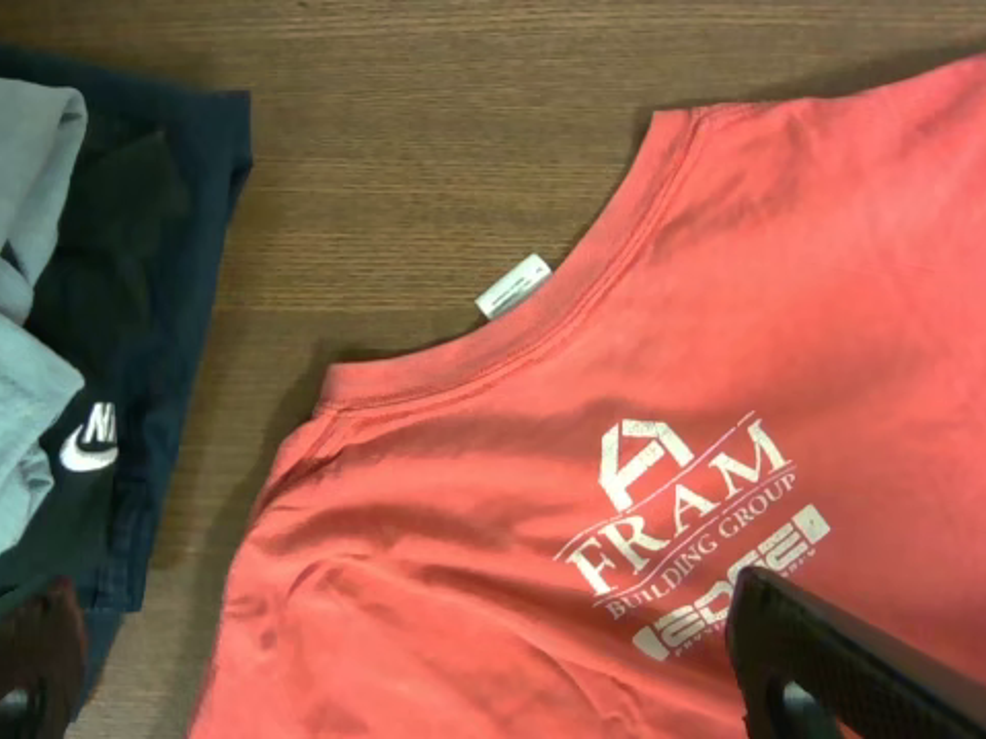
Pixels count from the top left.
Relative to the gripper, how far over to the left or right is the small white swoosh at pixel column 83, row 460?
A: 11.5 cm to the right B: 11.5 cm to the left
B
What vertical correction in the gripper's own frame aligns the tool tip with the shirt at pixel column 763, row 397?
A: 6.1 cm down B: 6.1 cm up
A
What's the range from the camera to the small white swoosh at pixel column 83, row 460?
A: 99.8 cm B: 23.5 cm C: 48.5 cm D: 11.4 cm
B
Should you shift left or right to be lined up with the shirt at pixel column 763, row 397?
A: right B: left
A
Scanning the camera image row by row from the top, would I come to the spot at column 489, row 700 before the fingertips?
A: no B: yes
A
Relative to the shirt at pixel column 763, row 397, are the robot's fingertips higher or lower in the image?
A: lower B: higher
A
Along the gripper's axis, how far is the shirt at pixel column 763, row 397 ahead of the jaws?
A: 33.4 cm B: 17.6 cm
B
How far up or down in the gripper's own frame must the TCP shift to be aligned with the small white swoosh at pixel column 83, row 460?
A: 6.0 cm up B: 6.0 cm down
B
